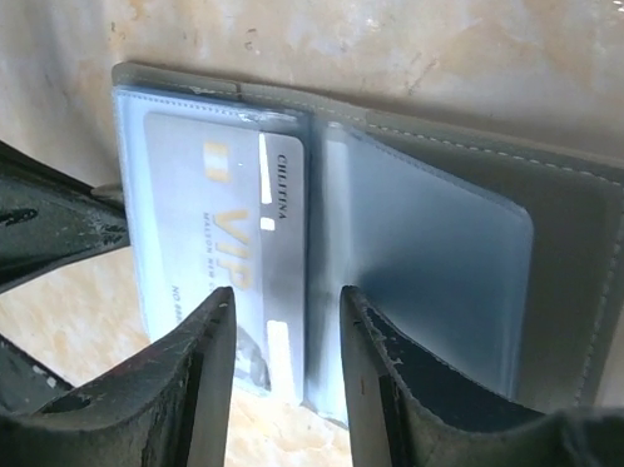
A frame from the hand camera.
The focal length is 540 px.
[request] Is the gripper currently to the right of the silver-grey credit card located at column 223, row 168, so that it must move left? Write 1 for yes and 0 for no.
[reply] 1
[request] distance left right from fingers to the wallet located at column 478, row 224? Answer in a sentence.
[reply] Seen from the wrist camera, the wallet located at column 478, row 224 is offset from the fingertips by 4.2 cm right.
[request] i need the depth for the silver-grey credit card located at column 223, row 168
Answer in a sentence.
[reply] Measured from the camera, the silver-grey credit card located at column 223, row 168 is 15.2 cm away.
[request] Depth reading at the wallet located at column 478, row 224? Answer in a sentence.
[reply] The camera is separated from the wallet located at column 478, row 224 by 11.9 cm.
